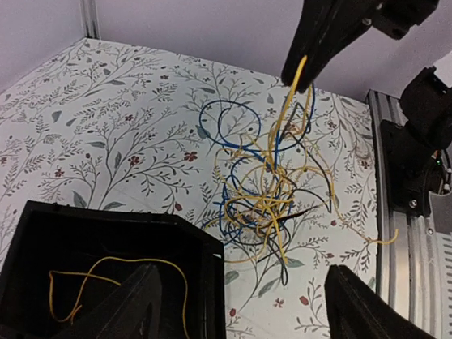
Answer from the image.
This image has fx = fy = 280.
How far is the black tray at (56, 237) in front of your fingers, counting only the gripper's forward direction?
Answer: 0.087 m
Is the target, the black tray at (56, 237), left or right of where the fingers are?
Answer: Left
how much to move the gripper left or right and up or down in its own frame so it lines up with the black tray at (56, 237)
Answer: 0.176 m left and 0.085 m down
